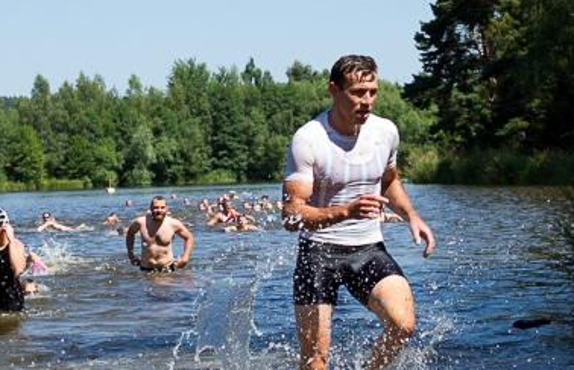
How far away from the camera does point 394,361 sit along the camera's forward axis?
5569mm

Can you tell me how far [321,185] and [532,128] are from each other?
4918cm

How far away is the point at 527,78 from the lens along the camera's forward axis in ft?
139

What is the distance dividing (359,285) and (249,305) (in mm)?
1925

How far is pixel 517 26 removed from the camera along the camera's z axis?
54.3 m

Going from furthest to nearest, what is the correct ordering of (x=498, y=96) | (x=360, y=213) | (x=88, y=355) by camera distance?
1. (x=498, y=96)
2. (x=88, y=355)
3. (x=360, y=213)

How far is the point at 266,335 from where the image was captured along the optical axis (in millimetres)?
9296

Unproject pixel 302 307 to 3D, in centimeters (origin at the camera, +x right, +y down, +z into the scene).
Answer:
(9, 72, 545)

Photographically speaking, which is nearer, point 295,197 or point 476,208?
point 295,197

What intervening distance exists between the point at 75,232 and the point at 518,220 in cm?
1283

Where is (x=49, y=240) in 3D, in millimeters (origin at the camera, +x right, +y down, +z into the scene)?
(-6248, 1453, 23984)

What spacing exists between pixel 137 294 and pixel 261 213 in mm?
21393

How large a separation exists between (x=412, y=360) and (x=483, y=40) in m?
57.1

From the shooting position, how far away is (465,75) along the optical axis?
201 feet

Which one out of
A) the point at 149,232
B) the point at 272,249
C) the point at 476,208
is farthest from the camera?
the point at 476,208

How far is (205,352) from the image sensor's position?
842 centimetres

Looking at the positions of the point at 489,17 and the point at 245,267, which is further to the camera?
the point at 489,17

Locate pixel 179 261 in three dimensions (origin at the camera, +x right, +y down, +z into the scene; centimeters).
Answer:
(-169, 121, 1457)

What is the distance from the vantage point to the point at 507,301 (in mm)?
10531

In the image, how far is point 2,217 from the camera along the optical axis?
34.3 ft

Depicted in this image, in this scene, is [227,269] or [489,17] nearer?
[227,269]

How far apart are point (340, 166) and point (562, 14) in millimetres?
30913

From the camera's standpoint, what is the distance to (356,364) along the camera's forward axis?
761cm
